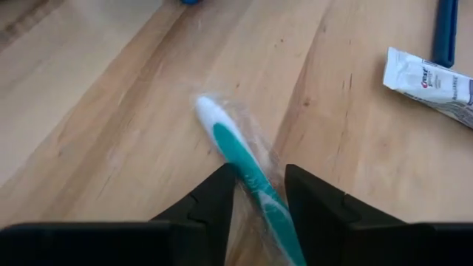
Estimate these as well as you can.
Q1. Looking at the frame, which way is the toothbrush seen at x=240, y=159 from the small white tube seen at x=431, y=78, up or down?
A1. Down

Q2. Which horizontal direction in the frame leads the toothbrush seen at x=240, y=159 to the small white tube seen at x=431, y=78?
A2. Right

